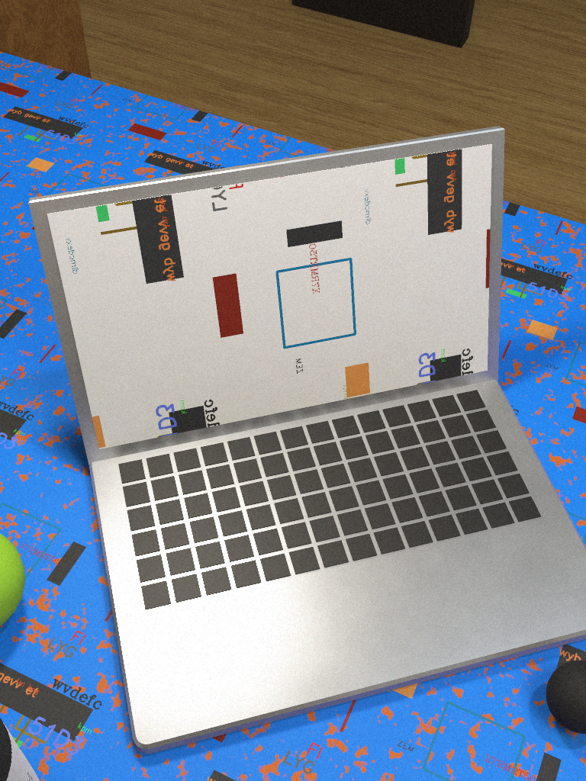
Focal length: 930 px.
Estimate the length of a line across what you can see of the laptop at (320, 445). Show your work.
Physical span ~ 32.5 cm
Opposite edges: (265, 162), (369, 695)
Span in pixels = sqrt((369 - 265)**2 + (695 - 162)**2) = 543 px
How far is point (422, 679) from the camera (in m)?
0.550
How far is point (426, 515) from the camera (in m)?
0.614
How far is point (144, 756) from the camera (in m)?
0.525
